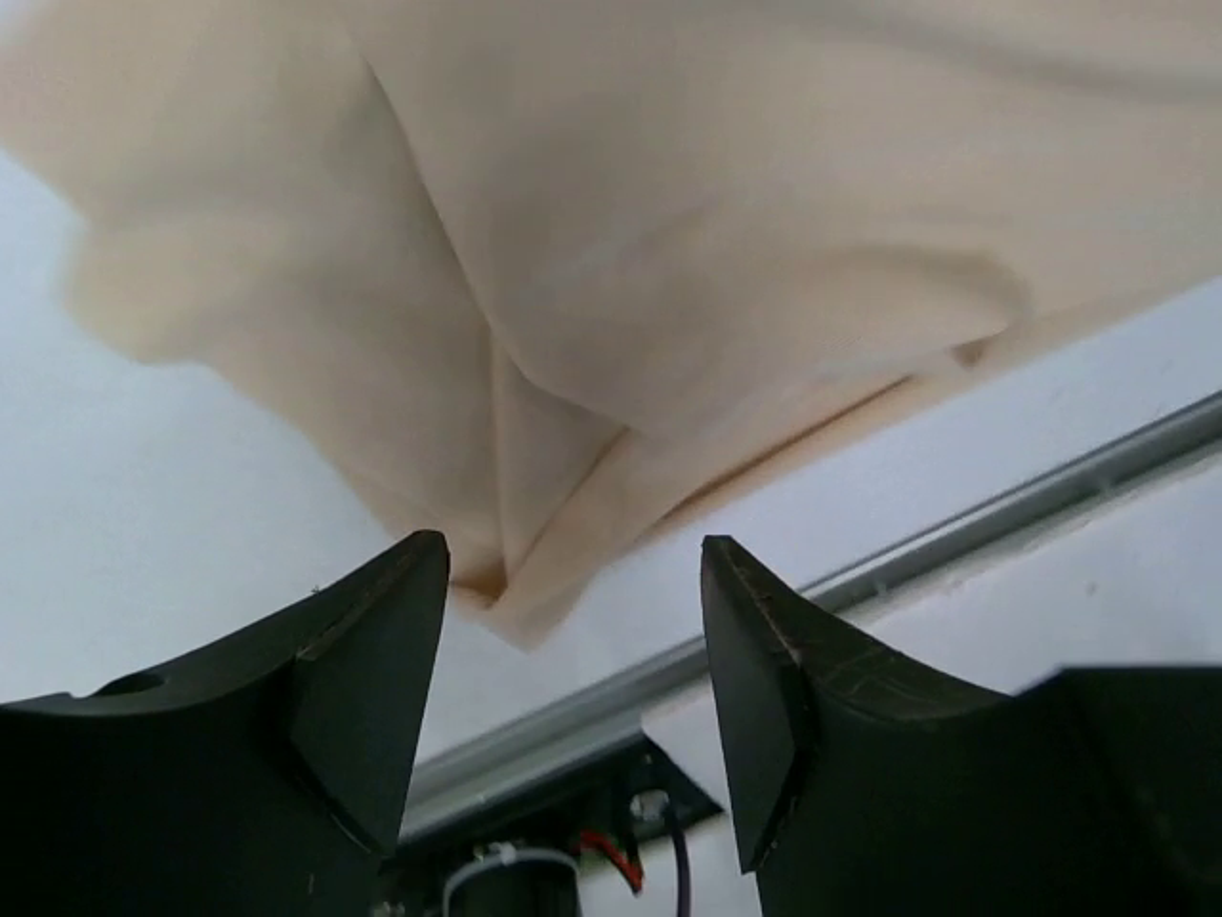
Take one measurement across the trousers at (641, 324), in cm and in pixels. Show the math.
Real size ≈ 27.3 cm
Edge pixels: (84, 324), (1102, 324)
Size in pixels = 1102 - 84 = 1018 px
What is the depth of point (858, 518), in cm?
26.3
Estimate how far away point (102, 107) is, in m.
0.139
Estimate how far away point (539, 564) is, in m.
0.233
